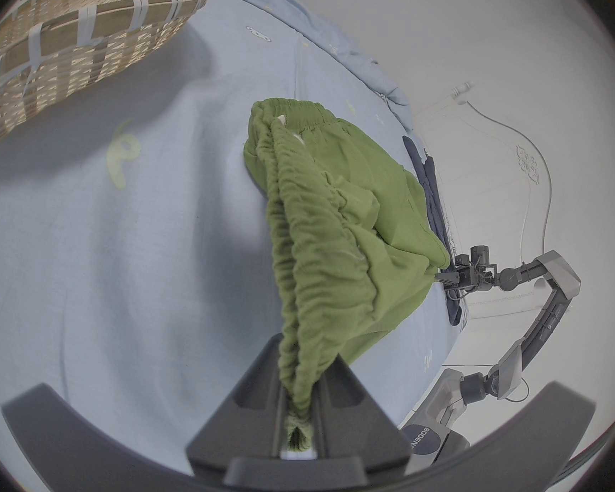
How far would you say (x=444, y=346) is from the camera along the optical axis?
408 mm

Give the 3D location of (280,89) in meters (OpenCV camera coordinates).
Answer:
(-0.032, -0.199, 0.188)

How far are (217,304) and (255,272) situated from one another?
0.105 ft

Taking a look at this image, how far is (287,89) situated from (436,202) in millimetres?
740

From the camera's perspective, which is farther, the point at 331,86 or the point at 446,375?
the point at 446,375

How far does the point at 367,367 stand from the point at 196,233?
0.203 meters

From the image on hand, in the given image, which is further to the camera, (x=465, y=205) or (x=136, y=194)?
(x=465, y=205)

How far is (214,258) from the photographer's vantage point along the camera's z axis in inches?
4.04

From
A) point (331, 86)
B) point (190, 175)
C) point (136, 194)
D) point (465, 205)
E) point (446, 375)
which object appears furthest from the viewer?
point (465, 205)

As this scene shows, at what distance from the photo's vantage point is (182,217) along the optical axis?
94 millimetres

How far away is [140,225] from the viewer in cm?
7.7

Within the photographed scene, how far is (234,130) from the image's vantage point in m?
0.131

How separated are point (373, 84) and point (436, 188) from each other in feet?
1.649

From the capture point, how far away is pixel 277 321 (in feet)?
0.395

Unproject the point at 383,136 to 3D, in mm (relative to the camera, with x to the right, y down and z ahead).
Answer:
(203, -287, 424)

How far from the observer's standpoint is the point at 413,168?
577mm

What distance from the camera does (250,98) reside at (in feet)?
0.493

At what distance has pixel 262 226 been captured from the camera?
0.429 ft

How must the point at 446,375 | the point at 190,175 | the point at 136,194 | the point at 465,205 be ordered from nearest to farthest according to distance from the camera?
the point at 136,194
the point at 190,175
the point at 446,375
the point at 465,205

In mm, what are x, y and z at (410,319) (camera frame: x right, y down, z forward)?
(167, 118, 265)

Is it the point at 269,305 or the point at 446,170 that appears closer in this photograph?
the point at 269,305

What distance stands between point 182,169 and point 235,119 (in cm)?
7.2

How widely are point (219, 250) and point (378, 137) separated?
0.454 metres
